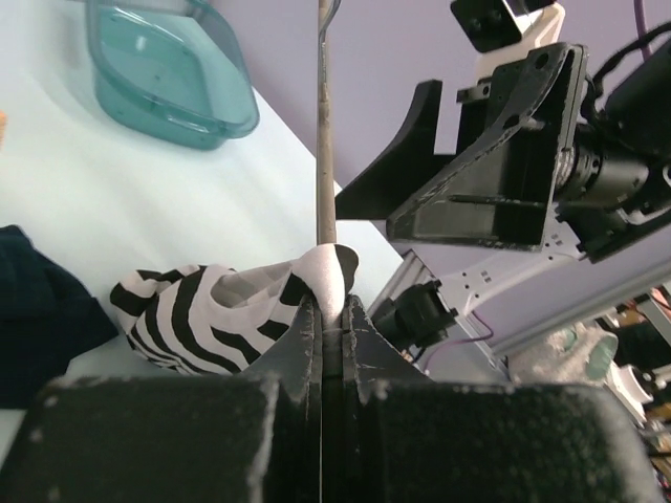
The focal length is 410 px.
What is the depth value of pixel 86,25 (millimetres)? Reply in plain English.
The distance from the camera to pixel 86,25 is 540mm.

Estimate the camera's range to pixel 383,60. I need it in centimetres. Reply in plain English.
Pixel 383,60 has a depth from the camera of 79.9cm.

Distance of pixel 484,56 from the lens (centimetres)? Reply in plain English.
From where the picture was taken, pixel 484,56 is about 27.5cm away.

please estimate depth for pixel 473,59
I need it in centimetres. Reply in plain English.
The camera is separated from pixel 473,59 by 73.6cm.

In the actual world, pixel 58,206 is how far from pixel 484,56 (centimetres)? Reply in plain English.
The estimated distance from pixel 484,56 to pixel 58,206 is 45.5cm.

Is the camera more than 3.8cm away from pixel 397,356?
Yes

